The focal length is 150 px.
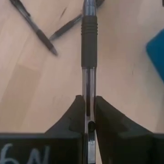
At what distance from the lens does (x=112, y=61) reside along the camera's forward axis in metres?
0.286

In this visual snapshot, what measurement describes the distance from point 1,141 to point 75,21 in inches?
10.83

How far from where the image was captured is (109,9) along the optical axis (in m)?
0.299

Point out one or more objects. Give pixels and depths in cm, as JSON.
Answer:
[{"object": "black rubber grip", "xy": [88, 41], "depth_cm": 9.5}]

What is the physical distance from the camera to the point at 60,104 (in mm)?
256

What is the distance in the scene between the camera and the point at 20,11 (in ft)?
0.849

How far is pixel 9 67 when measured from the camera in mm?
246

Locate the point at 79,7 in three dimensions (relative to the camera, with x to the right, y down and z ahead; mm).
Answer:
(-5, -144, 286)

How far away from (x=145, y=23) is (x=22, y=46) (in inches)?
9.84

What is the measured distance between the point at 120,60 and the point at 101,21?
0.281 feet

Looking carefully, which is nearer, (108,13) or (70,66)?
(70,66)

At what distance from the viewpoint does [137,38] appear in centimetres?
30.4

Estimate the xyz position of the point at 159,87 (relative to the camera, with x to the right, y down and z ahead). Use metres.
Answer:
(0.152, 0.011, 0.300)

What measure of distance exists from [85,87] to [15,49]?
0.670ft

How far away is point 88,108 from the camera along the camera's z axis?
0.319 feet

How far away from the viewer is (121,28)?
0.979ft

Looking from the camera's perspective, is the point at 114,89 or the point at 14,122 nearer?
the point at 14,122

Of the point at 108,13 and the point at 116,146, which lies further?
the point at 108,13
